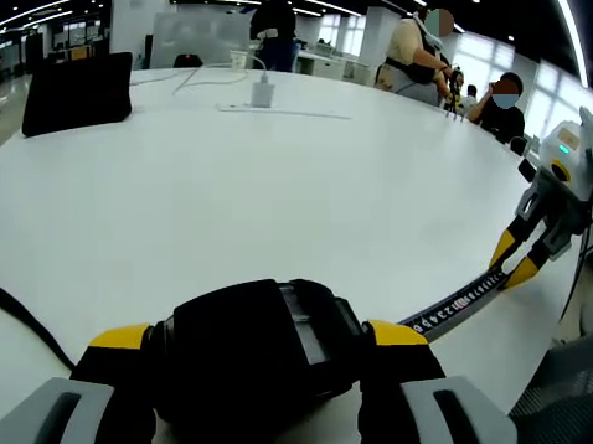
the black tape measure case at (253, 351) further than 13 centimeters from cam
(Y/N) N
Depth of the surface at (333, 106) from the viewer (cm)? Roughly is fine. The depth is 65 centimeters.
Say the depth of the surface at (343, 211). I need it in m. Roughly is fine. 0.28 meters, roughly.
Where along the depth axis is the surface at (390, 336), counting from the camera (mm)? Estimated at 91 millimeters.
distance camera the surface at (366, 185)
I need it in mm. Depth: 336 millimeters.
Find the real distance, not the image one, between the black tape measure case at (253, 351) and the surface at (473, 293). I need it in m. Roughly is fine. roughly 0.23 meters
